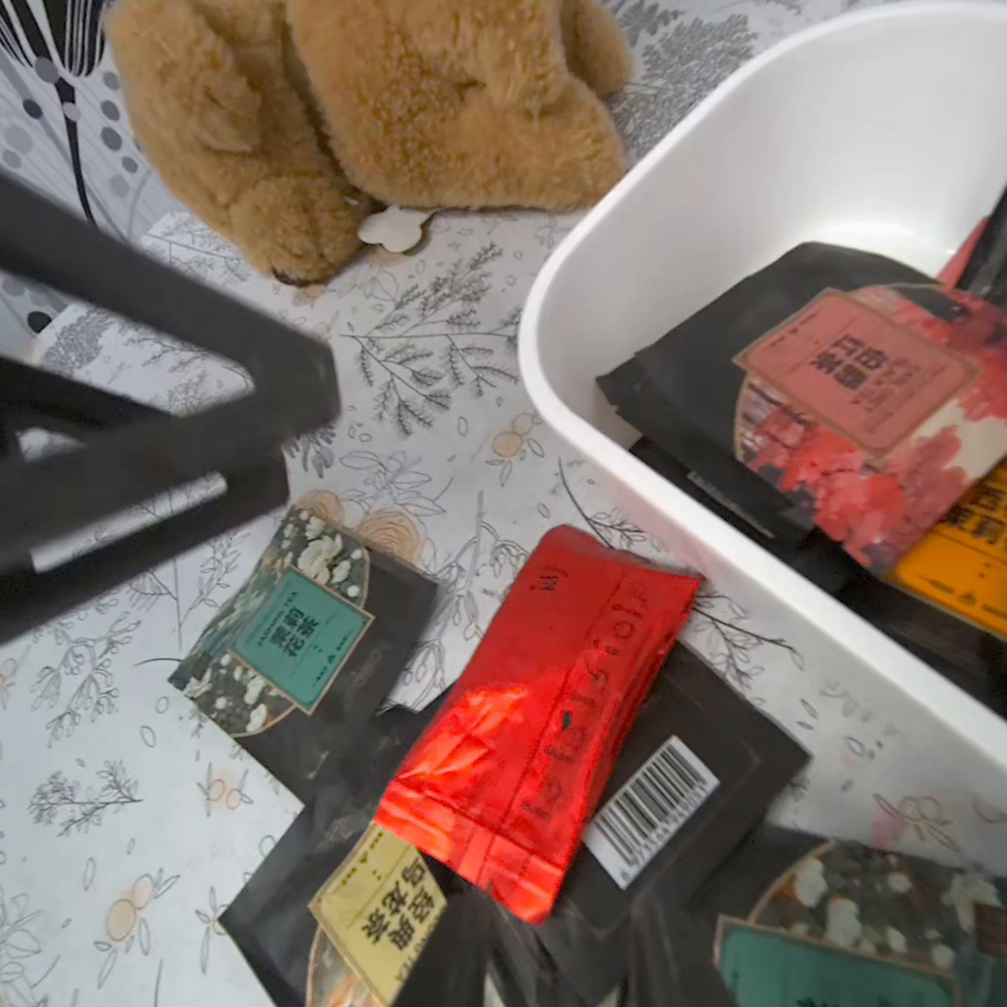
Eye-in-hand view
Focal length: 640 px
Measured across, the red-labelled tea bag at (495, 790) comes to 48 mm.
From the camera's viewpoint, the farther of the red-labelled tea bag at (495, 790) and the brown plush toy at (445, 97) is the brown plush toy.
Relative to the camera, the yellow label at (962, 570) sits at a depth of 148 mm.
From one end to the other, the red-labelled tea bag at (495, 790) is roughly 95 mm.
